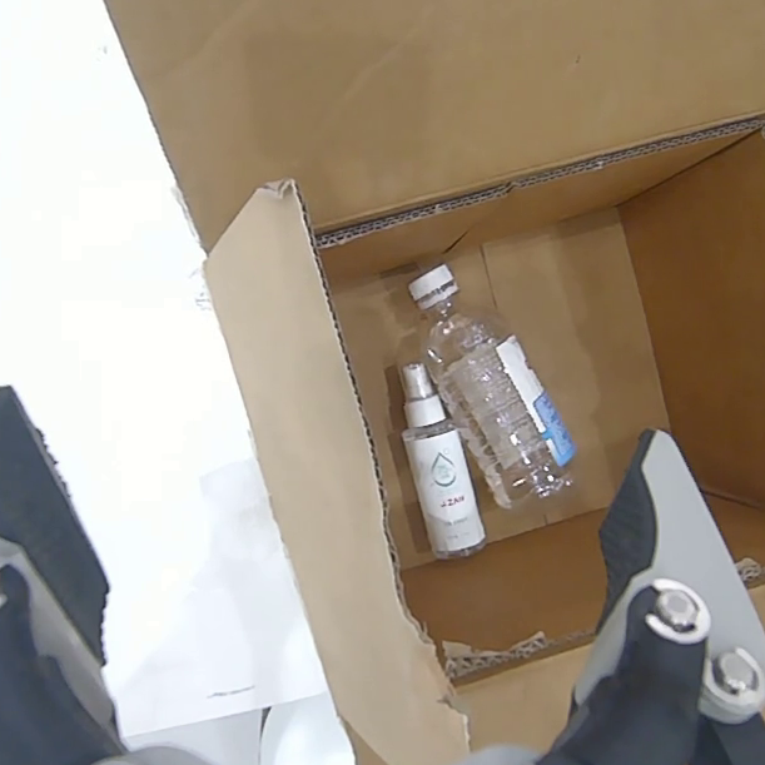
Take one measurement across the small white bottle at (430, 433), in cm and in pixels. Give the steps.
True size ≈ 14.0 cm
Opposite edges: (412, 362), (462, 556)
Size in the image = sqrt((462 - 412)^2 + (556 - 362)^2) = 200 px
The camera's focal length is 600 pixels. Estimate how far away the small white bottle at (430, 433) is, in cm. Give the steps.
Depth = focal length * true size / size in the image = 600 * 14.0 / 200 = 42.0 cm
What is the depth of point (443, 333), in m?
0.413
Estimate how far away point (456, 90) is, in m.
0.243
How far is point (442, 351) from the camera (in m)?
0.415
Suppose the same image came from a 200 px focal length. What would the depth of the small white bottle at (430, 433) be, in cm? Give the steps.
Depth = focal length * true size / size in the image = 200 * 14.0 / 200 = 14.0 cm
